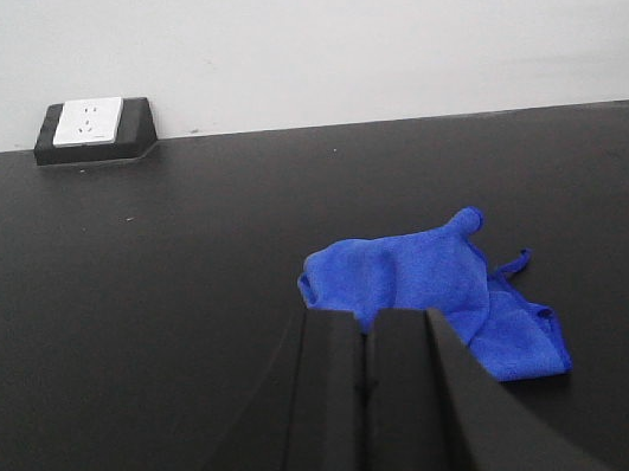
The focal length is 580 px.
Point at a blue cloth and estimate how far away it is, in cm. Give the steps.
Location: (427, 269)
Opposite edges: (340, 241), (557, 319)
Apparent size = √((557 − 340)² + (319 − 241)²) = 231 px
Physical size ≈ 15.9 cm
Distance from the camera = focal length × physical size ÷ apparent size = 580 × 15.9 ÷ 231 = 39.9 cm
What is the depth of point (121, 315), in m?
0.465
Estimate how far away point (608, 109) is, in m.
0.882
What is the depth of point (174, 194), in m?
0.693
